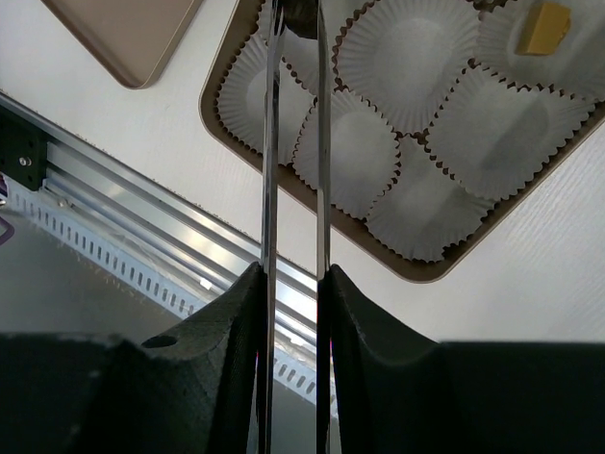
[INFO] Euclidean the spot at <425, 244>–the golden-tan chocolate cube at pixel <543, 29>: 13.0 cm
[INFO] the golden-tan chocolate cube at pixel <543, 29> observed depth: 18.7 cm
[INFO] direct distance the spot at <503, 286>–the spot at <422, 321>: 6.6 cm
